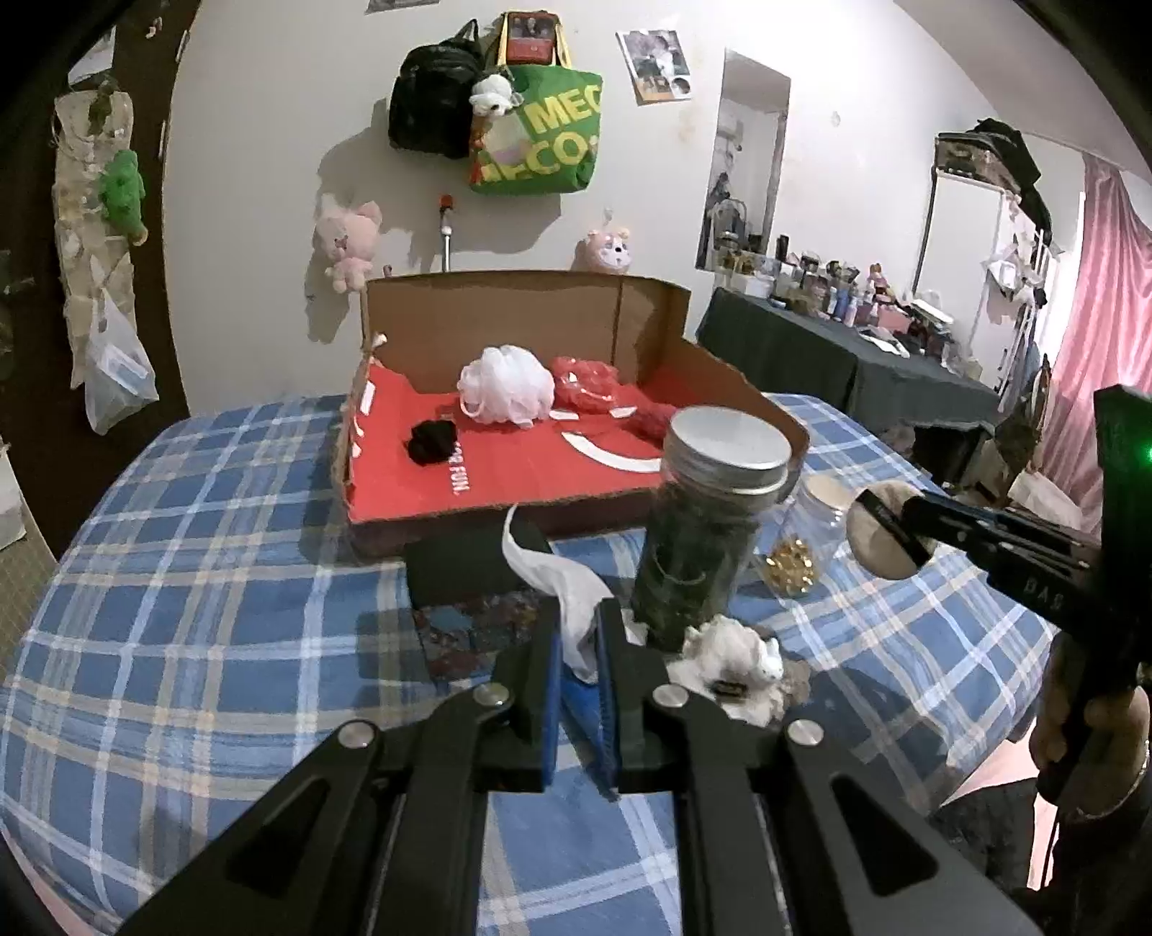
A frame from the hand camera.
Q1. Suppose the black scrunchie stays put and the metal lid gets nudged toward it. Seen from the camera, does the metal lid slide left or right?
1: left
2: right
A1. 1

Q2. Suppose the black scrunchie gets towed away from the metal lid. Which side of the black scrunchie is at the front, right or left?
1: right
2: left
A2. 2

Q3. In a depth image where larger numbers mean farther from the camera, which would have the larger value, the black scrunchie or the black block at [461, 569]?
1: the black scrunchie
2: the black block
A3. 1

